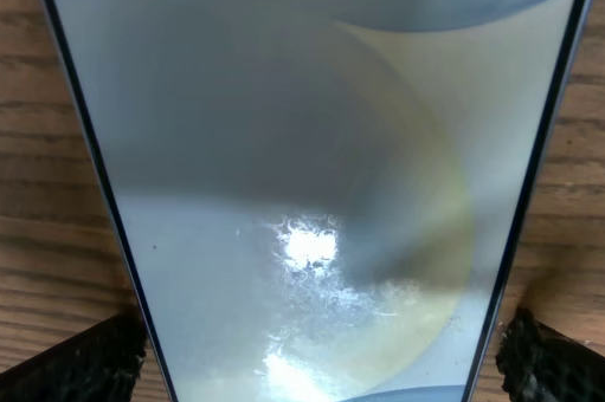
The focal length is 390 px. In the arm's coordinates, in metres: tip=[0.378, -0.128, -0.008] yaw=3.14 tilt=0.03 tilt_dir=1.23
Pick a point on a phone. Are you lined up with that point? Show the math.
Phone: at (316, 118)
Spot straight below the gripper: (324, 336)
Error right in the image ≈ -0.001 m
Error up in the image ≈ 0.055 m
Image right, in the arm's axes = (cos(yaw), sin(yaw)) = (cos(3.14), sin(3.14)) = (-1.000, 0.002)
Image up, in the arm's axes = (-sin(yaw), cos(yaw)) = (-0.002, -1.000)
Move = error right × image right + error up × image up = -0.001 × (-1.000, 0.002) + 0.055 × (-0.002, -1.000) = (0.001, -0.055) m
New position = tip + move = (0.378, -0.128) + (0.001, -0.055) = (0.379, -0.183) m
Length of the move = √(0.001² + (-0.055)²) = 0.055 m
Lined up (within 0.02 m)? 0.055 ≥ 0.02, so no
